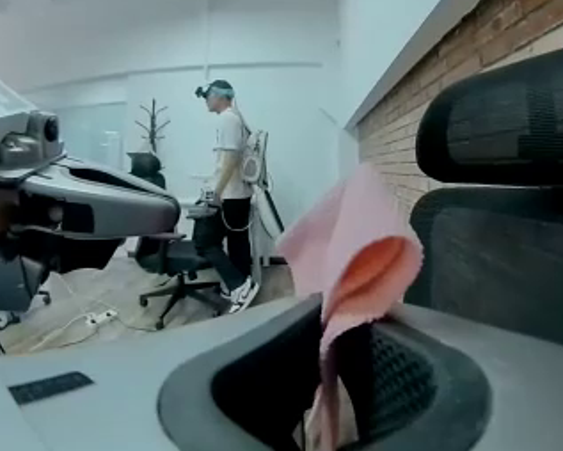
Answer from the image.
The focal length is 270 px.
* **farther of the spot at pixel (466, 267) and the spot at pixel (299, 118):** spot at pixel (299, 118)
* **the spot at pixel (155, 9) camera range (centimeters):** 264
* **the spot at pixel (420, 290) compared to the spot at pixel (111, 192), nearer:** spot at pixel (111, 192)
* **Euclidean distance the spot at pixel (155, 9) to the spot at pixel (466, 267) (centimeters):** 408
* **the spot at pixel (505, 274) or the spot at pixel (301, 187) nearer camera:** spot at pixel (505, 274)
